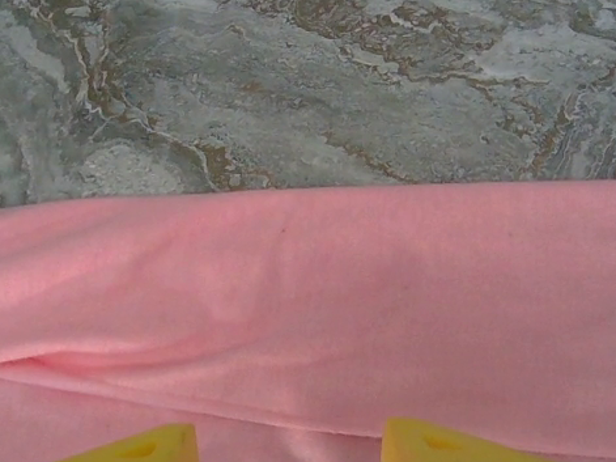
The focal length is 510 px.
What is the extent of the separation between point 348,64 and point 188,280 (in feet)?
0.390

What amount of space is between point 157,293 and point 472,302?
0.114 meters

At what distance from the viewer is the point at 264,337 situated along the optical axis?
17.9cm

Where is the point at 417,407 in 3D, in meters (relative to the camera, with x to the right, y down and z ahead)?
(0.035, 0.056, 0.162)

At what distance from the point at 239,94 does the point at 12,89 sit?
0.125 metres

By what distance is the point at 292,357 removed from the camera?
0.572 ft

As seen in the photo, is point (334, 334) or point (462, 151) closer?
point (334, 334)

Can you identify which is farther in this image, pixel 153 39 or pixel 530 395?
pixel 153 39

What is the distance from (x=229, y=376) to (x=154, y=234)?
66 millimetres

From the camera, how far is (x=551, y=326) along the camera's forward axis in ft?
0.551

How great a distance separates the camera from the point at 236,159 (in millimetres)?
217

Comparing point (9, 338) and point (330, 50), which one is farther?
point (330, 50)

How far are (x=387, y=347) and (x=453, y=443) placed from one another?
0.092 meters

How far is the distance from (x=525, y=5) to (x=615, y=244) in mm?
117

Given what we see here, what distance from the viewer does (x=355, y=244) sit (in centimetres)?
19.1

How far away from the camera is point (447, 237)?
0.613ft

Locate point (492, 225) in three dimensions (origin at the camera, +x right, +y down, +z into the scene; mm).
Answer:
(66, -2, 186)

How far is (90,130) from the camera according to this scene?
0.237 meters

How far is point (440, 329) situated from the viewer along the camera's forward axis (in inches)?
6.79

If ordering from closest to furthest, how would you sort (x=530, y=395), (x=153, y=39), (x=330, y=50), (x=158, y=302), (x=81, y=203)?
(x=530, y=395)
(x=158, y=302)
(x=81, y=203)
(x=330, y=50)
(x=153, y=39)

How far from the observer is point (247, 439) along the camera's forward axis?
0.164 m

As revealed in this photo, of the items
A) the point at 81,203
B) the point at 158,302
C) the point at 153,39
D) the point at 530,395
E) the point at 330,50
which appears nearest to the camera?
the point at 530,395

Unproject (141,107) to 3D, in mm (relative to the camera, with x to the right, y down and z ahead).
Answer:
(-78, -58, 239)
